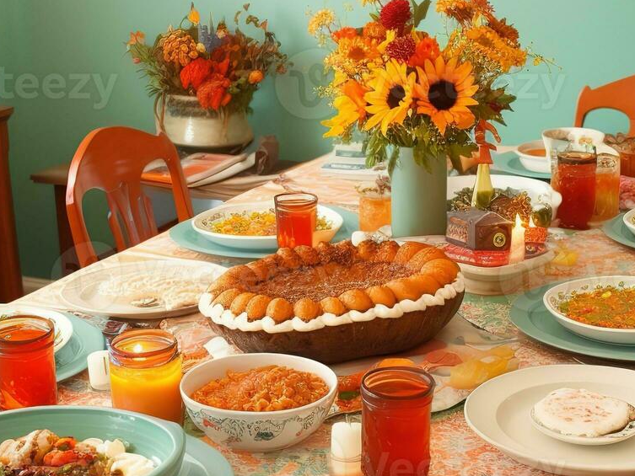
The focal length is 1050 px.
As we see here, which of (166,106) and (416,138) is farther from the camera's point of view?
(166,106)

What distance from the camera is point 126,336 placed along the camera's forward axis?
128 centimetres

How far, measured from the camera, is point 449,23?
339 centimetres

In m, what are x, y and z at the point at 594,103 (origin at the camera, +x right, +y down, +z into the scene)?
(0.79, -0.39, 3.00)

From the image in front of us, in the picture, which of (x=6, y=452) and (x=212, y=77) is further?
(x=212, y=77)

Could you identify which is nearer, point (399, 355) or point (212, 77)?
point (399, 355)

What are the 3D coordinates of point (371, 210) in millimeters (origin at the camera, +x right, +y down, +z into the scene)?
(106, -54, 2073)

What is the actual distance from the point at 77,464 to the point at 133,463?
2.2 inches

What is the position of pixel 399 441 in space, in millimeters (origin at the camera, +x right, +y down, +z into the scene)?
(86, 215, 1099)

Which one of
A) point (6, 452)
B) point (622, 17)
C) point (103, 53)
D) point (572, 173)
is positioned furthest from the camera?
point (103, 53)

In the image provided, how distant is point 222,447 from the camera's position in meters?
1.25

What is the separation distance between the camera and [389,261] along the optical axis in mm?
1626

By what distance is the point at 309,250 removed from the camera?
5.33 feet

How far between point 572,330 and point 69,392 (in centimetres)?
74

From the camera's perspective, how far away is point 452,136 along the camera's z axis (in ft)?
5.97

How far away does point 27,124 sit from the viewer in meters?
4.14

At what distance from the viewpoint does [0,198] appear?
3.45m

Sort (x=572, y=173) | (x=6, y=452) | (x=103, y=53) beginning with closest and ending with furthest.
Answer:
(x=6, y=452)
(x=572, y=173)
(x=103, y=53)

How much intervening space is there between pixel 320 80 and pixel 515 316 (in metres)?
2.17

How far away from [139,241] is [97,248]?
1.65 metres

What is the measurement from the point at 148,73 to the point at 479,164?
1828 mm

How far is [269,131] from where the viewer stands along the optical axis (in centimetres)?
380

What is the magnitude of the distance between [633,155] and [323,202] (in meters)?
0.77
